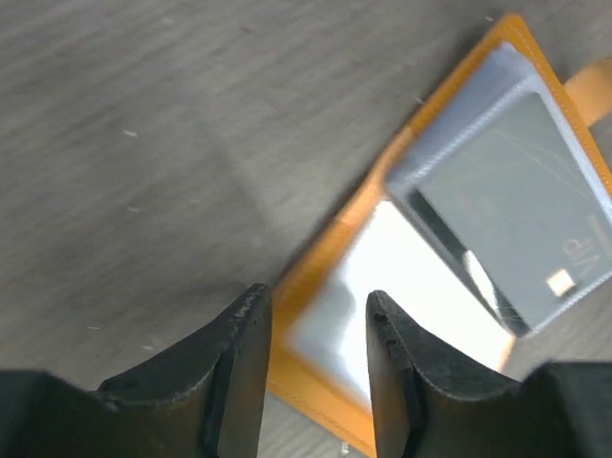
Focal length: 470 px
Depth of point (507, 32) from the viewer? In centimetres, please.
16.8 cm.
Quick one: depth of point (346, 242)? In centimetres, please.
16.1 cm.
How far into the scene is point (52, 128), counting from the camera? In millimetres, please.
125 mm.
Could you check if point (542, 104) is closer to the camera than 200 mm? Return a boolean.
True
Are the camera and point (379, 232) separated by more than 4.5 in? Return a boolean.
True
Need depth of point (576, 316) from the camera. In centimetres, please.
22.6 cm.
